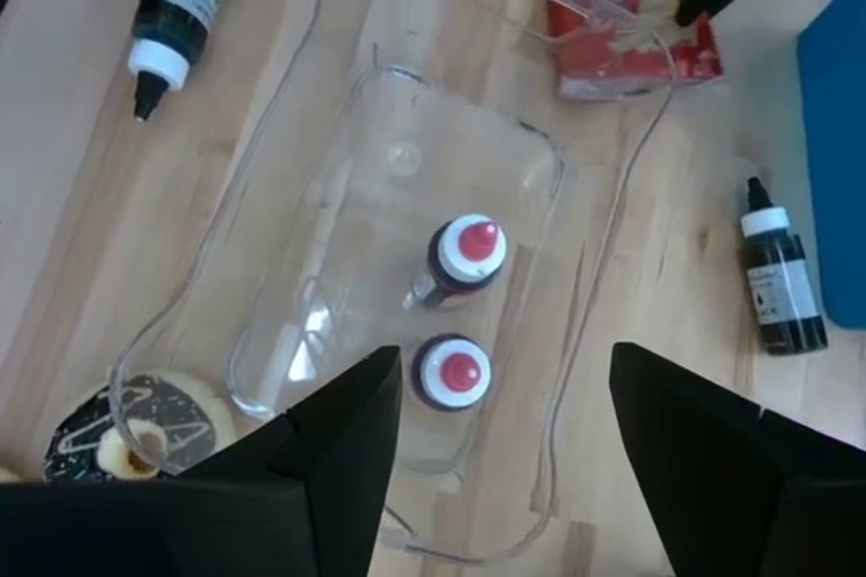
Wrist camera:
The donut at (177, 417) is positioned to the gripper's left.
The black bottle at (794, 335) is positioned to the gripper's right.
For the jaws to point directly at the donut at (177, 417), the camera frame direction is down.
The fingertips would draw level with the donut at (177, 417) after a forward move of 11.5 cm.
